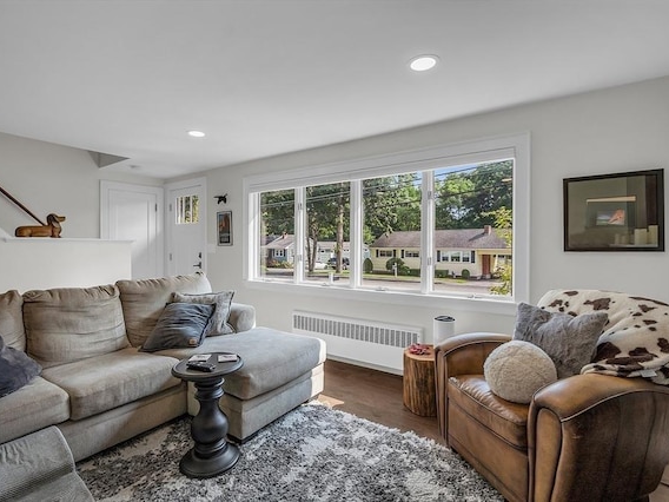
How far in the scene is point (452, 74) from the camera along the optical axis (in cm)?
214

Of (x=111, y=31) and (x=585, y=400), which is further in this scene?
(x=111, y=31)

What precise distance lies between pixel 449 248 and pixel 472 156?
31.1 inches

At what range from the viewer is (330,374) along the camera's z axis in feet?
11.0

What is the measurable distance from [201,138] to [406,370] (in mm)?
2822

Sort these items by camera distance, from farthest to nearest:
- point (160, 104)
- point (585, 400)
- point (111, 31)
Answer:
1. point (160, 104)
2. point (111, 31)
3. point (585, 400)

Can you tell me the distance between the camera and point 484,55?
192 cm

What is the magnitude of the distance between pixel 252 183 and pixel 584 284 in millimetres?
3546

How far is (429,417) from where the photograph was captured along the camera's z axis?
2.46 m

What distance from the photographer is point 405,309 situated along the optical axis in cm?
322

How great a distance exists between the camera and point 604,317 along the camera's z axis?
165cm

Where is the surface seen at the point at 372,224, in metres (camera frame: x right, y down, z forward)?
(0.39, -0.27, 3.56)

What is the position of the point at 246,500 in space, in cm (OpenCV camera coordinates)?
(-41, 116, 167)

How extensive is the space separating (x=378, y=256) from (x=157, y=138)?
244cm

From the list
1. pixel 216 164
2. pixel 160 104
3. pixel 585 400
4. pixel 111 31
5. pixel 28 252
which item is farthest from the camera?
pixel 216 164

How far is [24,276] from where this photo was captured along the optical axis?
336cm

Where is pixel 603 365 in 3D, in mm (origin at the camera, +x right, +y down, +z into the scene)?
(1151, 491, 1485)

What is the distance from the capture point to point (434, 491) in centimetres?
170

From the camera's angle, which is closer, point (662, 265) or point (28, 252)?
point (662, 265)

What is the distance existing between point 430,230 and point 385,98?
122 centimetres

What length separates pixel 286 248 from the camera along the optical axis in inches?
167

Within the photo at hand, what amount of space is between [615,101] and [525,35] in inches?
41.8

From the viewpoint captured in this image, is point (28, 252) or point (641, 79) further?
point (28, 252)
